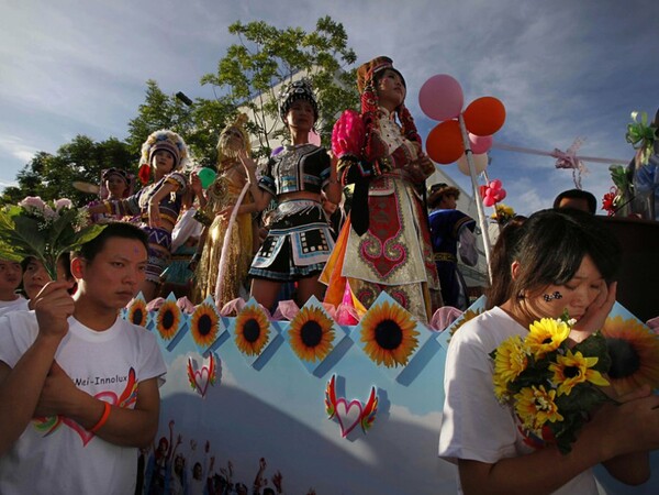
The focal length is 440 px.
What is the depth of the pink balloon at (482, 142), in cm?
370.7
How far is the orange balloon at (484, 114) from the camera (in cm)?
294.1
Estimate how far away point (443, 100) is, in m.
2.857
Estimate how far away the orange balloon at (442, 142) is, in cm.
300.0
